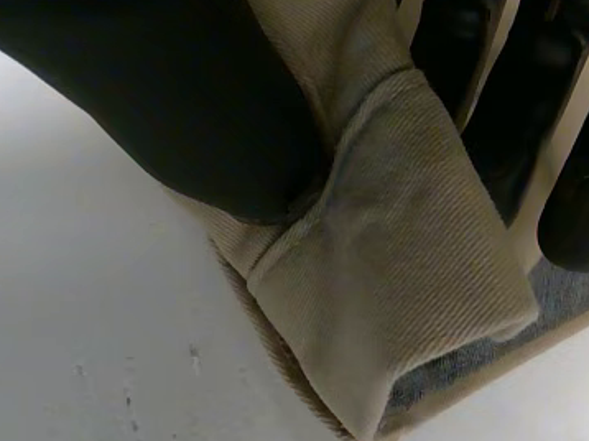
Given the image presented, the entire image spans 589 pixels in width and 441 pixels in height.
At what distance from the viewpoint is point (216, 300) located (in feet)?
0.442

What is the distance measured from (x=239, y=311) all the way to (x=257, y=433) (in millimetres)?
25

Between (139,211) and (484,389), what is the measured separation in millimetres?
87

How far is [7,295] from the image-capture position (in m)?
0.125

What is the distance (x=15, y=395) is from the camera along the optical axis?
0.120 meters

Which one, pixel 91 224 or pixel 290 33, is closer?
pixel 290 33

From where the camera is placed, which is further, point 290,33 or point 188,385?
point 188,385

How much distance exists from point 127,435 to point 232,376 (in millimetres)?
22

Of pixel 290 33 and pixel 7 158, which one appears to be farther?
pixel 7 158

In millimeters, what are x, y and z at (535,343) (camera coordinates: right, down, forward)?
(60, 31, 155)

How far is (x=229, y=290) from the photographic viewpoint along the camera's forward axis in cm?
13.6

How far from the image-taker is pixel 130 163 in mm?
137

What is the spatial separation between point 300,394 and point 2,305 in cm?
5.8

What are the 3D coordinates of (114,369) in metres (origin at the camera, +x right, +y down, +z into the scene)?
(-0.033, 0.028, 0.126)

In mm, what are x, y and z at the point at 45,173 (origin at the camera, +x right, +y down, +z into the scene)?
(-47, -9, 132)

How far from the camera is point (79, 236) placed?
0.429 ft

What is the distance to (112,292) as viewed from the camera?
0.130m

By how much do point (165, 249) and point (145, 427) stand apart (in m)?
0.035

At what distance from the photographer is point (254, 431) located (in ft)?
0.425

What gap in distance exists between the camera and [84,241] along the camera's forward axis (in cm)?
13.1
